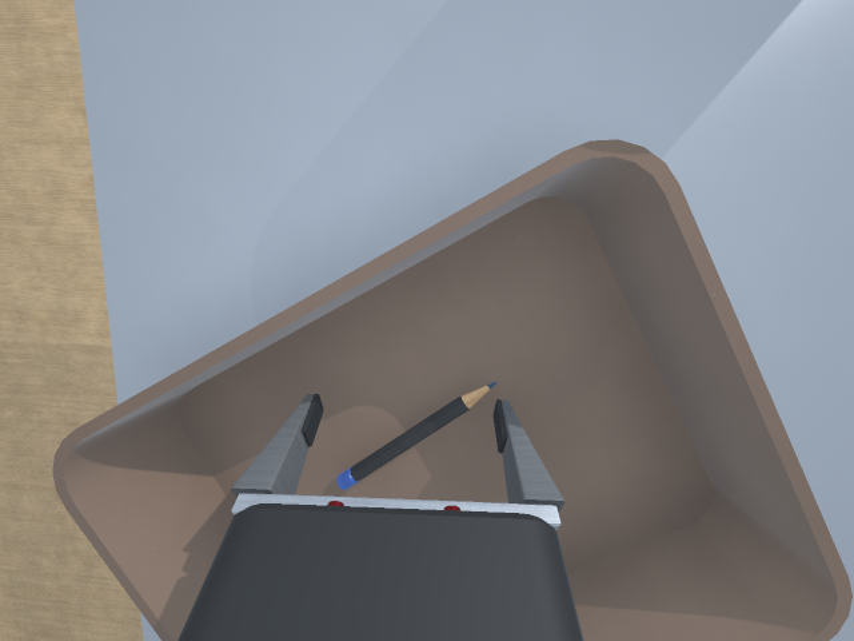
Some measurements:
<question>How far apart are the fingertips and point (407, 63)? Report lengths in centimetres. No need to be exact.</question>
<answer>Around 14 centimetres.</answer>
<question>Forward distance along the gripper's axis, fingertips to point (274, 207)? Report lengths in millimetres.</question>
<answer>Around 51 millimetres.</answer>
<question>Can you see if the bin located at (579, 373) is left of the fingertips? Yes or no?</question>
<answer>No.</answer>
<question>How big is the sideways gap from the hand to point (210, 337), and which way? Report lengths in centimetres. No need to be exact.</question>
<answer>Left by 9 centimetres.</answer>
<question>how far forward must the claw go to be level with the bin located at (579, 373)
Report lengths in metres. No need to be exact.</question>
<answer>Around 0.01 metres.</answer>
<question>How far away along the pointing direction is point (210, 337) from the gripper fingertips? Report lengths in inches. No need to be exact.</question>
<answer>Around 1 inch.</answer>
